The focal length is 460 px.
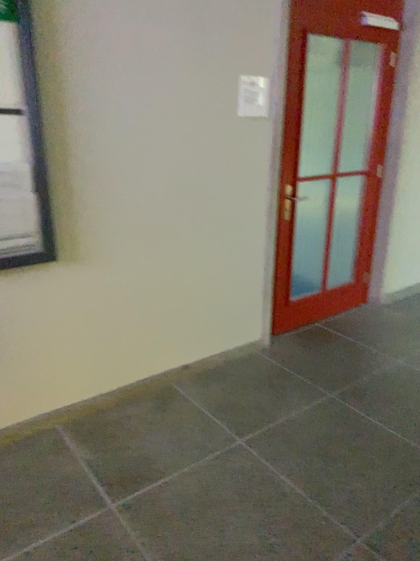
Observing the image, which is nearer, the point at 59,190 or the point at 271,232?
the point at 59,190

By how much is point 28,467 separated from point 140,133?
1.62m

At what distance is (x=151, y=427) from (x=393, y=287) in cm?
245

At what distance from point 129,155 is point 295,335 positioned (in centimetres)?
180

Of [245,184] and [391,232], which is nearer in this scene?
[245,184]

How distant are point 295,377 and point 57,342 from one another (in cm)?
141

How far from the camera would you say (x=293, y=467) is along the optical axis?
2.09m

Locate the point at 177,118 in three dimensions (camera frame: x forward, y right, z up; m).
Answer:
(2.37, -0.16, 0.80)

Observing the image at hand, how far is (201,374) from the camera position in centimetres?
282

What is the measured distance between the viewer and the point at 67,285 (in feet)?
7.38

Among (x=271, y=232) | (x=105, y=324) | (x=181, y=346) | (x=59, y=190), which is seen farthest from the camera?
(x=271, y=232)

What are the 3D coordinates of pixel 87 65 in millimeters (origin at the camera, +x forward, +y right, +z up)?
(2025, -532, 910)

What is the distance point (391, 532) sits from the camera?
1.76m

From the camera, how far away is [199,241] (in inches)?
105

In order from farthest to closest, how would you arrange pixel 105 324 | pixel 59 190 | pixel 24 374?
pixel 105 324, pixel 24 374, pixel 59 190

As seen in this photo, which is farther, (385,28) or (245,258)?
(385,28)

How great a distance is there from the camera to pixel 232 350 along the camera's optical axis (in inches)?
121

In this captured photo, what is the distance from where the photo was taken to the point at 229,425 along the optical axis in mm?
2365

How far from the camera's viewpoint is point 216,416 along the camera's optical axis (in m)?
2.44

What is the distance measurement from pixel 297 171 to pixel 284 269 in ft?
3.79

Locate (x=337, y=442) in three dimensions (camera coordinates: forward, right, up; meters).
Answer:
(2.25, 0.62, -0.81)

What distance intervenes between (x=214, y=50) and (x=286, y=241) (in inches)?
52.4

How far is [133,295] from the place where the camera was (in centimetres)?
250
